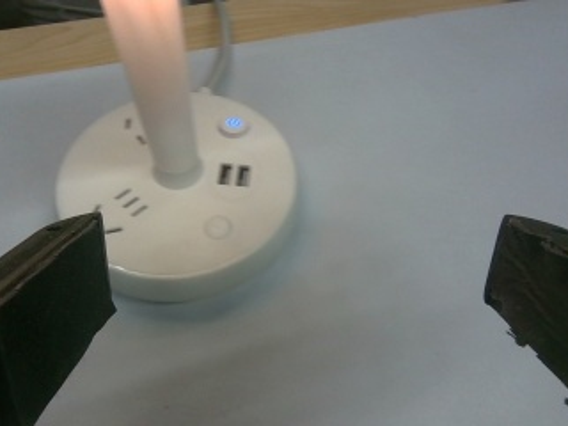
Depth of the spot at (116, 222) from the viewer? Answer in cm. A rough figure will do. Reply in plain English. -> About 17 centimeters.
What's the camera's distance to the spot at (249, 396)? Answer in cm. A rough figure will do. Reply in plain English. -> 16 centimeters from the camera.
How far from the camera would you say the spot at (70, 258) is? Answer in cm. A rough figure will do. Reply in plain English. -> It's 7 centimeters away.
Could you estimate how far the spot at (189, 107) is from the camera? Answer in cm. A rough figure will do. Reply in plain English. -> Roughly 15 centimeters.
Is the spot at (43, 205) at less than 10 centimeters from the camera? Write 1 for yes and 0 for no. -> 0
